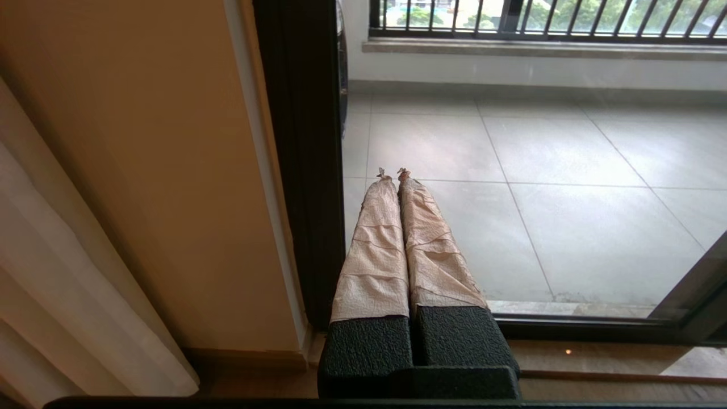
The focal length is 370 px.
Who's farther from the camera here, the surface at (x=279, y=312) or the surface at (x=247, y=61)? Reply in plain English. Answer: The surface at (x=279, y=312) is further away.
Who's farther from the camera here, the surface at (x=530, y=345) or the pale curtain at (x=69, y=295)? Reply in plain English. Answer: The surface at (x=530, y=345) is further away.
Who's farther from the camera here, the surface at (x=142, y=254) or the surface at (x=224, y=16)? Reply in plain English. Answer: The surface at (x=142, y=254) is further away.
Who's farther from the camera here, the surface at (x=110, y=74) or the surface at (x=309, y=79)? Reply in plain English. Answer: The surface at (x=309, y=79) is further away.
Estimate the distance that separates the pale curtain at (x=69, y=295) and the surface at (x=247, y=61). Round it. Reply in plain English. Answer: Best guess: 13 inches.
